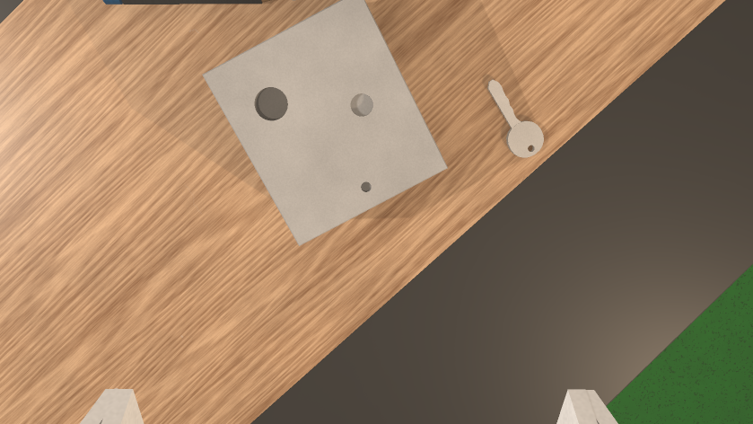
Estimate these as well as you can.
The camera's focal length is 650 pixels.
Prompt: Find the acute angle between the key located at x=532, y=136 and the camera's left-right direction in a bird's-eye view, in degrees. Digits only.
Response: 48

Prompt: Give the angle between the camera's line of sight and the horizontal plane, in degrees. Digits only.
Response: 78

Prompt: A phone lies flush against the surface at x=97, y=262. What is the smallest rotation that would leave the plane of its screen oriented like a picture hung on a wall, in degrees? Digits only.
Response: 90

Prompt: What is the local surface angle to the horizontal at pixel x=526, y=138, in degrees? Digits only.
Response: 0

